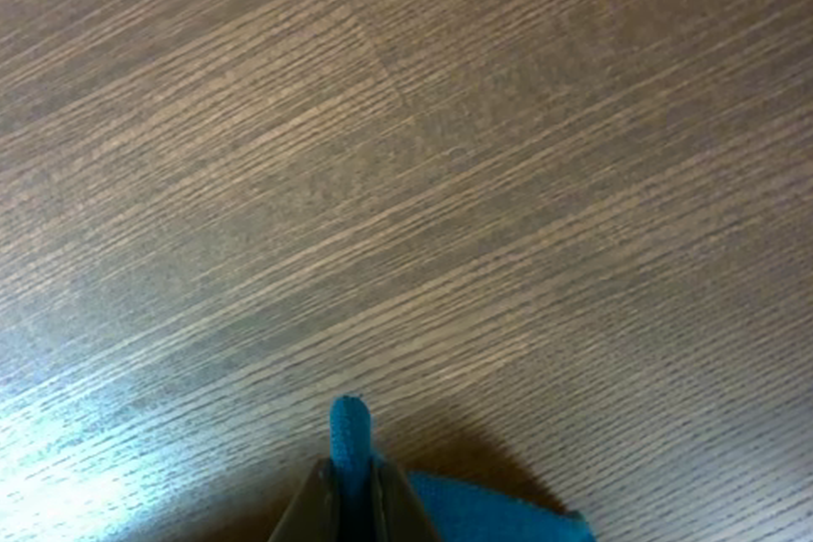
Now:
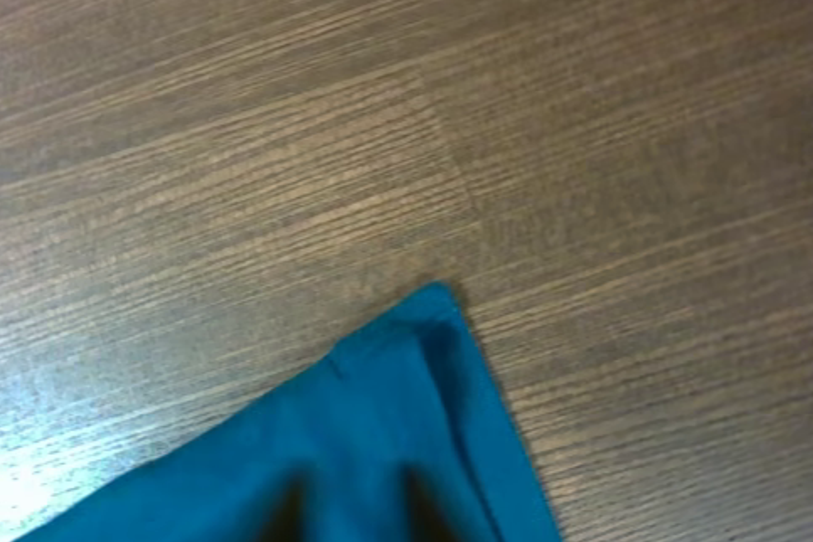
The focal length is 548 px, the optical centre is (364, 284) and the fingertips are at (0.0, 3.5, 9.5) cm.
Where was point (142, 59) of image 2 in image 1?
[74, 13]
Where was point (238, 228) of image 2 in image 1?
[191, 158]
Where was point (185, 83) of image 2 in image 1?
[119, 29]
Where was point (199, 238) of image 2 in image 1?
[157, 173]
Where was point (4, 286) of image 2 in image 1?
out of view
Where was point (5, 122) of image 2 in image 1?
out of view
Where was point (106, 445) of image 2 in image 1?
[104, 374]
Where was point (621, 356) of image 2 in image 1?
[555, 218]
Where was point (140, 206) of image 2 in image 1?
[97, 153]
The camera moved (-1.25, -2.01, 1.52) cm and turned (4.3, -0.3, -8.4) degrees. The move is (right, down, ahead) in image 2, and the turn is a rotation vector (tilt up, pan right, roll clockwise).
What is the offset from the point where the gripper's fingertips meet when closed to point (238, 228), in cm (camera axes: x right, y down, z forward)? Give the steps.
Match in image 1: (191, 158)
Lens distortion: small
Without the rotation = (191, 158) rotated by (-4.3, 0.3, 8.4) degrees = (214, 178)
Shift in y = 178 - 228 = -50 px
Pixels from centre = 178 - 284 = -106 px
Depth = (focal length * move down - pixels from centre * move ahead) / shift = (548 * (-2.01) - (-106) * 1.52) / (-50) = (-1101.48 - (-161.12)) / (-50) = -940.36 / (-50) = 18.8 cm
Right of the camera = (x - centre x) * depth / focal length = (238 - 364) * 18.8 / 548 = -4.3 cm
Down from the camera = (y - centre y) * depth / focal length = (228 - 284) * 18.8 / 548 = -1.9 cm
From the fingertips = (right, down, depth) - fingertips = (-4.3, -1.9, 18.8) - (0.0, 3.5, 9.5) = (-4.3, -5.4, 9.3) cm
If I closed now, would that point be between the fingertips? no
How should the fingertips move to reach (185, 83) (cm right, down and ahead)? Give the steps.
Match in image 1: (119, 29)
Lens distortion: small
Without the rotation = (119, 29) rotated by (-4.3, 0.3, 8.4) degrees = (166, 47)
Shift in y = 47 - 83 = -36 px
Pixels from centre = 47 - 284 = -237 px
Depth = (focal length * move down - pixels from centre * move ahead) / shift = (548 * (-2.01) - (-237) * 1.52) / (-36) = (-1101.48 - (-360.24)) / (-36) = -741.24 / (-36) = 20.6 cm
Right of the camera = (x - centre x) * depth / focal length = (185 - 364) * 20.6 / 548 = -6.7 cm
Down from the camera = (y - centre y) * depth / focal length = (83 - 284) * 20.6 / 548 = -7.6 cm
From the fingertips = (right, down, depth) - fingertips = (-6.7, -7.6, 20.6) - (0.0, 3.5, 9.5) = (-6.7, -11.1, 11.1) cm
If I closed now, would that point be between the fingertips? no
